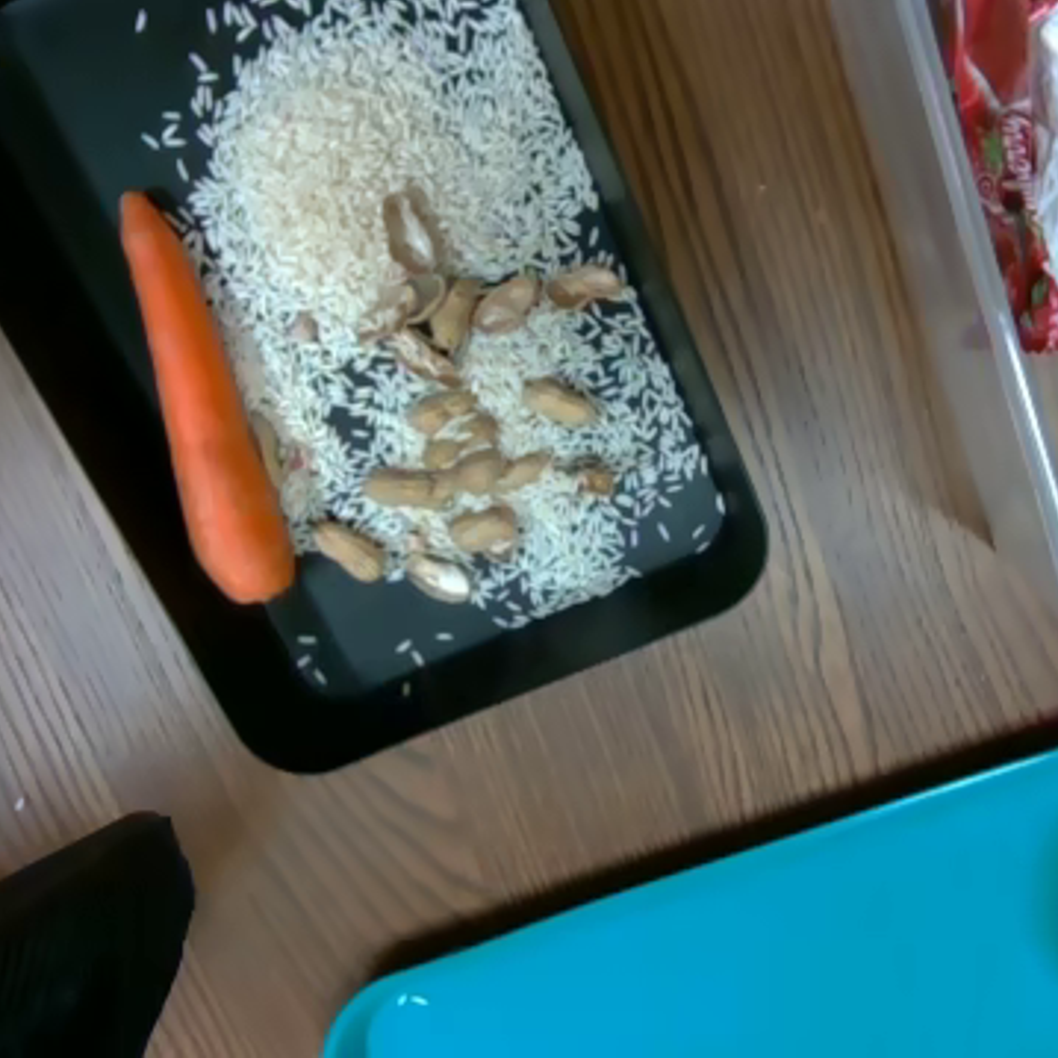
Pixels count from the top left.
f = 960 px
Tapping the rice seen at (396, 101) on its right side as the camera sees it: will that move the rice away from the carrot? no
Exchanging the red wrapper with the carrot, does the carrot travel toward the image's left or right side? right
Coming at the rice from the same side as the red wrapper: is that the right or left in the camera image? right
